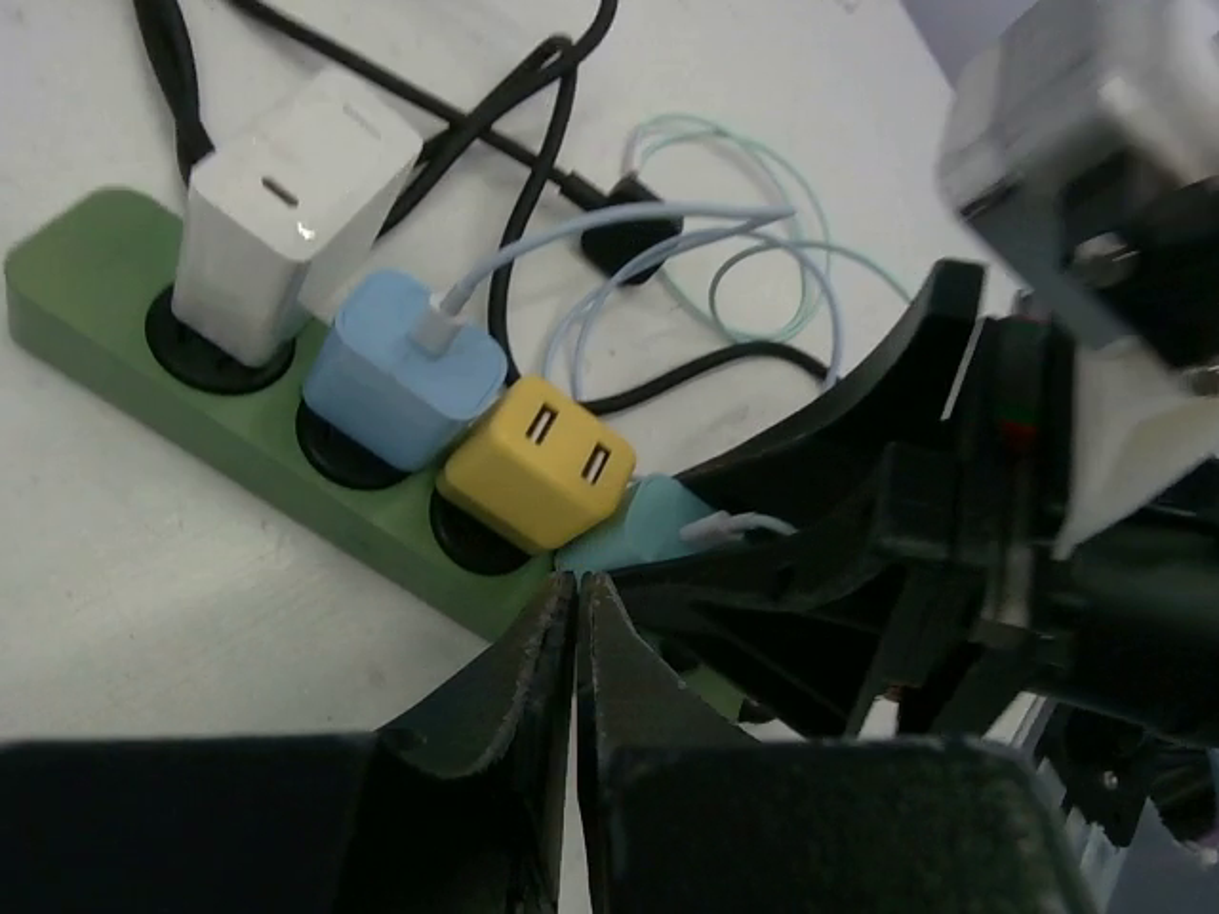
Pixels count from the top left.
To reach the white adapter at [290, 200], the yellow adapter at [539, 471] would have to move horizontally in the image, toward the left.
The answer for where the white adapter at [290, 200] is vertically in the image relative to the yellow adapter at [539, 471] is up.
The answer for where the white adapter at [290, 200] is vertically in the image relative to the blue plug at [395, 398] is up.
